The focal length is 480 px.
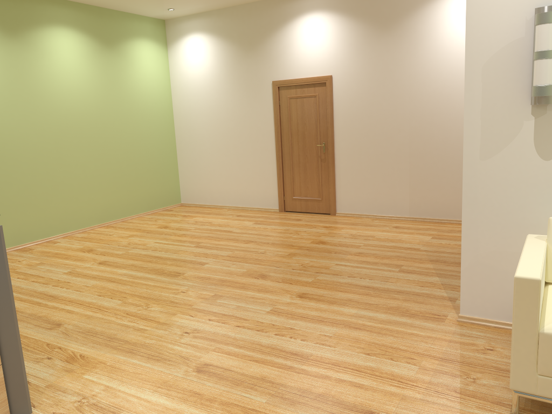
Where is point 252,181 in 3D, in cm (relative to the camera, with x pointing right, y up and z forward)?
(-41, 44, 816)

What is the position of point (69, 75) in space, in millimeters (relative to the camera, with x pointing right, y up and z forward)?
(-2991, 1899, 6915)

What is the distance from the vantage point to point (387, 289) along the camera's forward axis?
4.24m

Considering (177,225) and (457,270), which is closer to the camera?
(457,270)

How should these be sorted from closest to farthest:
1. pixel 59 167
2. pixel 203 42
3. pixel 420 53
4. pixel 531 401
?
pixel 531 401, pixel 420 53, pixel 59 167, pixel 203 42

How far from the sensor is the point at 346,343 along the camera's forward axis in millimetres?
3286

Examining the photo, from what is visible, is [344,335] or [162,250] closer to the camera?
[344,335]

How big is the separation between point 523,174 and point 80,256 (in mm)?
4943

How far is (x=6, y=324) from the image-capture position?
2525 millimetres

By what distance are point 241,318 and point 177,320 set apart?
520mm

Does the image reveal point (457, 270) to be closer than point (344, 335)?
No

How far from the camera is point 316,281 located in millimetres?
4546

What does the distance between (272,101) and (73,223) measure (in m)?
3.58

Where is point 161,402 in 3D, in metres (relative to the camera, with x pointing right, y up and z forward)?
(-0.64, -1.11, 2.70)

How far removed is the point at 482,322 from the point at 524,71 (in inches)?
68.6

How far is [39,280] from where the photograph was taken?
501 cm

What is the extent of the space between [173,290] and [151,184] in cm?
426

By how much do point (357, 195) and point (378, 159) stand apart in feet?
2.09

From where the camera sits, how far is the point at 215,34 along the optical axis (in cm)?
799

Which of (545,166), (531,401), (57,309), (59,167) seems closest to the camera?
(531,401)

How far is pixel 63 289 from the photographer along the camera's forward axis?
15.4 feet

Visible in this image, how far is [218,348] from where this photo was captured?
3306mm

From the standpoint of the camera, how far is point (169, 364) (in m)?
3.13
